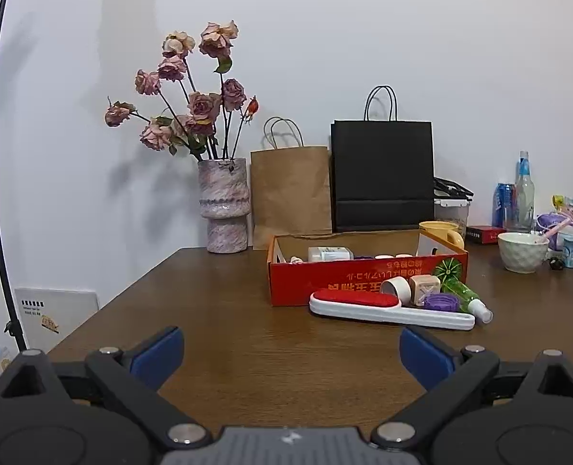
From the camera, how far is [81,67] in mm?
939

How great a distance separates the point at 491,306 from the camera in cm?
48.3

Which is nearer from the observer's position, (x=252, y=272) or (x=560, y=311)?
(x=560, y=311)

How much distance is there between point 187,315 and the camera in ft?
1.739

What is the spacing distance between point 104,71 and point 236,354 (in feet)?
3.243

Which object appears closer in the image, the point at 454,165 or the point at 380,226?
the point at 380,226

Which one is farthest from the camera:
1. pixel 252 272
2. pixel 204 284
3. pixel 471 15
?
pixel 471 15

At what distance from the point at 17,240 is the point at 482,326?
142.6 cm

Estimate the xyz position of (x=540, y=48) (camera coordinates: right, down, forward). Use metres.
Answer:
(0.830, -0.617, 0.841)

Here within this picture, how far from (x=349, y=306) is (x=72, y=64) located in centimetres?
113.5

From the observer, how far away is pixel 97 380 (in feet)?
0.253

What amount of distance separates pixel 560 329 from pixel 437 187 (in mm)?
557

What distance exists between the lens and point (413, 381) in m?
0.326

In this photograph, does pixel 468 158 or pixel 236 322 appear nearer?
pixel 236 322

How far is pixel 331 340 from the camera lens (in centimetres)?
43.1

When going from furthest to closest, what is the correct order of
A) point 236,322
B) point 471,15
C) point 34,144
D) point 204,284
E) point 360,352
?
point 34,144, point 471,15, point 204,284, point 236,322, point 360,352

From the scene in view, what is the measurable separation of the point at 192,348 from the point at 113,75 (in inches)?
36.21

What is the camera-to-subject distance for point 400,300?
0.493 m

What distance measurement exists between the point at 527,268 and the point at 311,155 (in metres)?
0.586

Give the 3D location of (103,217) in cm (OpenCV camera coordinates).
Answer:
(-57.7, -4.9, 102.8)

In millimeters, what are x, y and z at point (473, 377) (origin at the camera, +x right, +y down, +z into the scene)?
(47, 37, 76)

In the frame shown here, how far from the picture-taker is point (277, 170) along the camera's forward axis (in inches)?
36.39

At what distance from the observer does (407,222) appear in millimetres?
862
